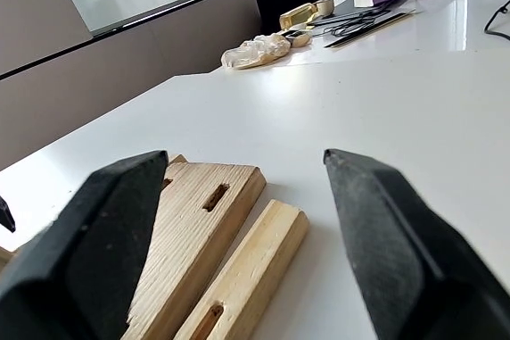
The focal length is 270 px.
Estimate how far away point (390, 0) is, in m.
0.753
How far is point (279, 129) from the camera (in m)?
0.383
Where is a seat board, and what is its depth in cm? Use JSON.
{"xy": [198, 215], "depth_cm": 24.7}
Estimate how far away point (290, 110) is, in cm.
42.4
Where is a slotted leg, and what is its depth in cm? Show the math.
Location: (242, 277)
Edge pixels: (224, 265), (271, 298)
Size in pixels = sqrt((271 - 224)**2 + (298 - 265)**2) = 57 px
Actual size ~ 3.8 cm
Distance = focal length * actual size / size in pixels = 270 * 3.8 / 57 = 18.0 cm
